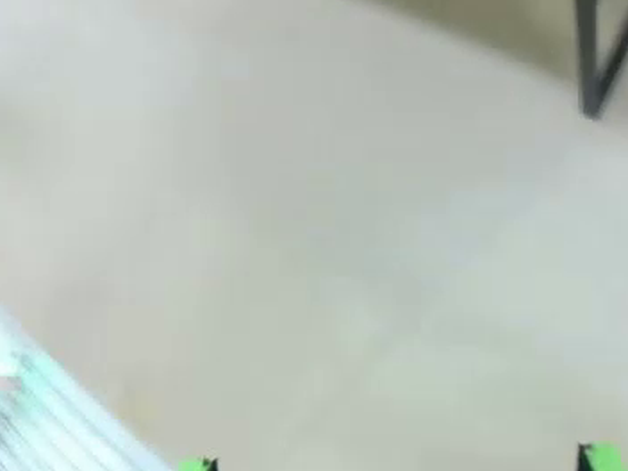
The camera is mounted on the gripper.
The camera sees point (81, 91) at a depth of 571 mm.
Seen from the camera, point (11, 462) lies at a depth of 724 mm.
The scene depth at point (434, 165) is 427 mm.
Point (484, 141) and point (141, 332) differ in depth, and the closer of them is point (484, 141).
The distance from the camera to point (141, 234) is 516 mm.
The distance of point (81, 91) from point (141, 234) is about 166 mm.
The z-distance from the camera to point (470, 389) is 394 mm.
